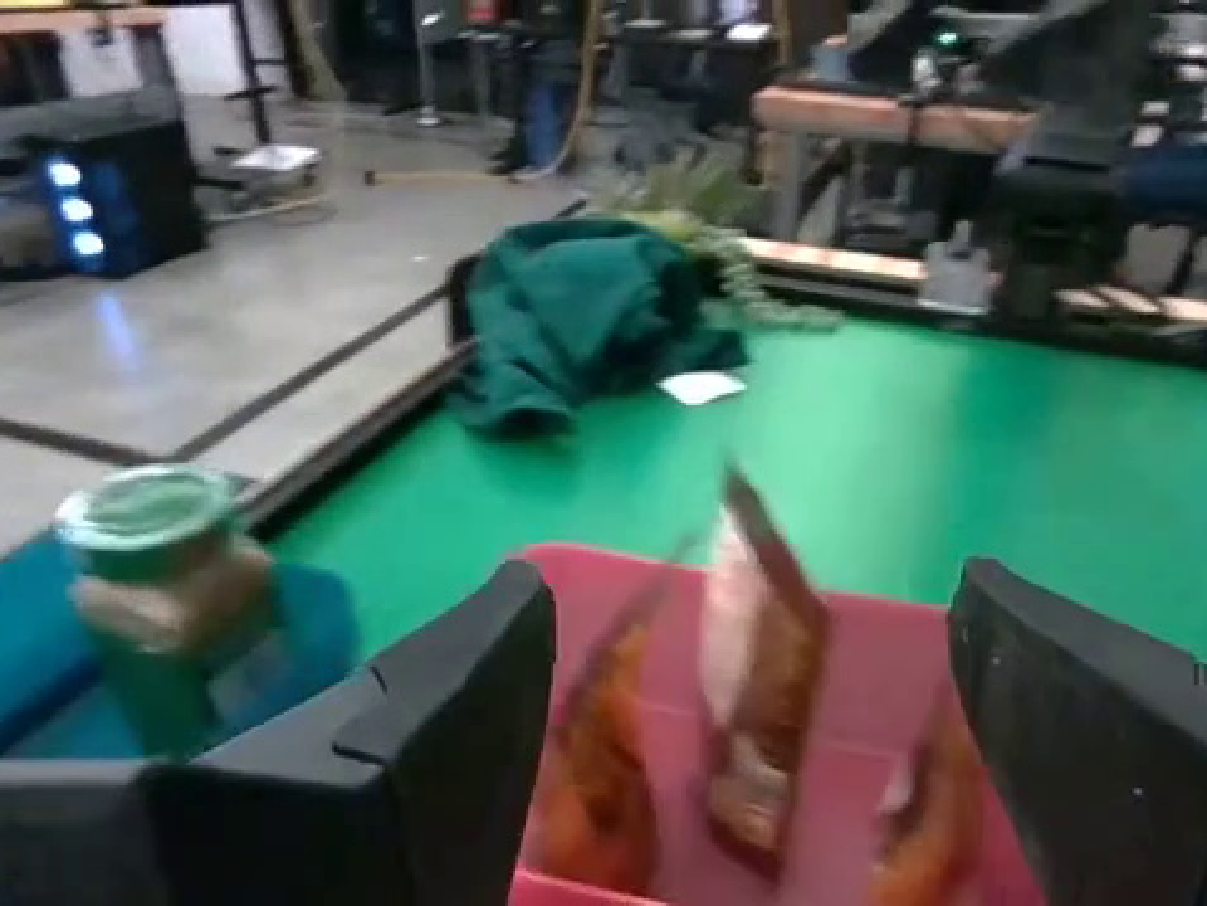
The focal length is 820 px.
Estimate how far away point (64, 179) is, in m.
2.943
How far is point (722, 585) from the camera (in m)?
0.236
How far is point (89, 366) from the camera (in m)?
2.483
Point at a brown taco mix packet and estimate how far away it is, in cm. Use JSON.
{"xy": [763, 617], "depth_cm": 21.7}
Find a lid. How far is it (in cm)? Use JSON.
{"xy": [154, 504], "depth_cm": 24.7}
